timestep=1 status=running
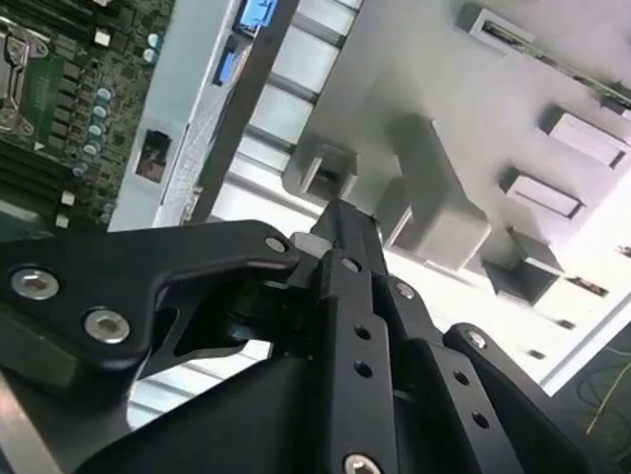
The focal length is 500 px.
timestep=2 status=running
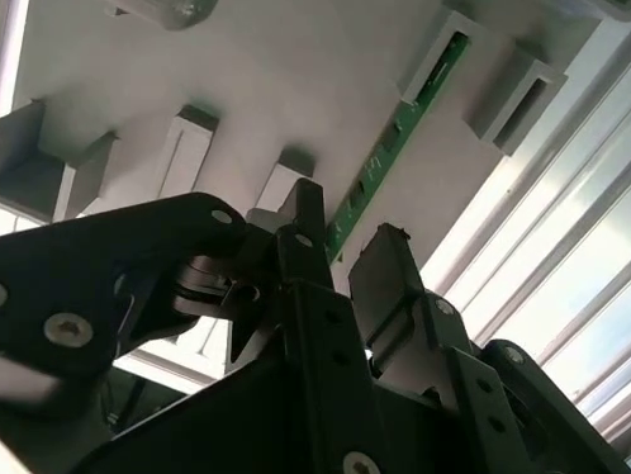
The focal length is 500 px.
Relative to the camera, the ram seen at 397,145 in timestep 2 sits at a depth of 8 inches.
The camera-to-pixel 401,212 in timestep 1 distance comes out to 13 inches.
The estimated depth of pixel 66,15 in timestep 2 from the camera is 8 inches.
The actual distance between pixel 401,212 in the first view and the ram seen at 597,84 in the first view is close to 6 inches.
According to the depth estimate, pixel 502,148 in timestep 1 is 14 inches from the camera.
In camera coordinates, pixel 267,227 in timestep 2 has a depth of 5 inches.
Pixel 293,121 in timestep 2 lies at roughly 9 inches from the camera.
